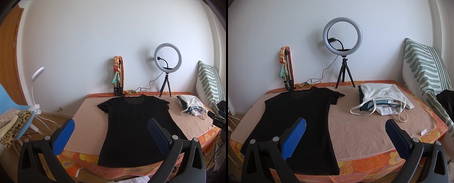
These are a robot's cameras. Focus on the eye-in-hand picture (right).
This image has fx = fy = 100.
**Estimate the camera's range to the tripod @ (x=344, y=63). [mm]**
around 606 millimetres

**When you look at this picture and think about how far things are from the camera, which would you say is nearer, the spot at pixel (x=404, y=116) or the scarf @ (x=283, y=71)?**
the spot at pixel (x=404, y=116)

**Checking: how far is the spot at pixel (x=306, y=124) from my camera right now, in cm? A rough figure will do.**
around 35 centimetres

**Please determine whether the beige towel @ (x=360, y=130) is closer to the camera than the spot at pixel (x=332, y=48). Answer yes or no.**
yes

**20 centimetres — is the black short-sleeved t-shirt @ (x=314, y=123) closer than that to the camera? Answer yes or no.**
no

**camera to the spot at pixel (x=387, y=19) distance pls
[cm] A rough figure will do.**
around 52 centimetres

